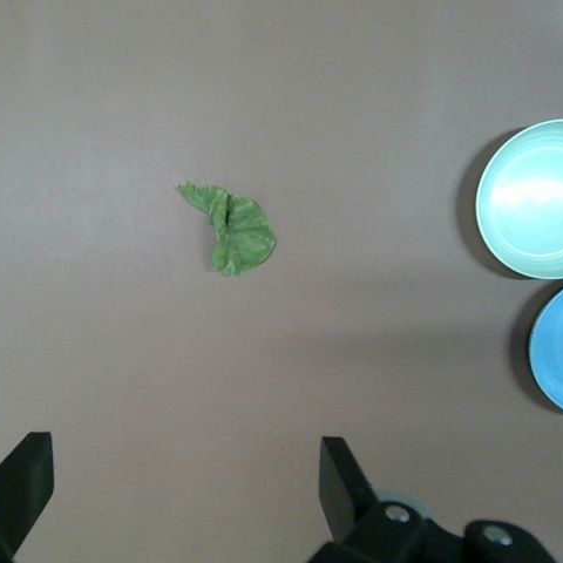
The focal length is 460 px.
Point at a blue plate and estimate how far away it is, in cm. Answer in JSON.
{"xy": [560, 329], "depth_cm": 59.6}
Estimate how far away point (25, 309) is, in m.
0.649
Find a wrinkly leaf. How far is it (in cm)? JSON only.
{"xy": [244, 245], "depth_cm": 61.0}
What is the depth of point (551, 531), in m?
0.643
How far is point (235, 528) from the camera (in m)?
0.669
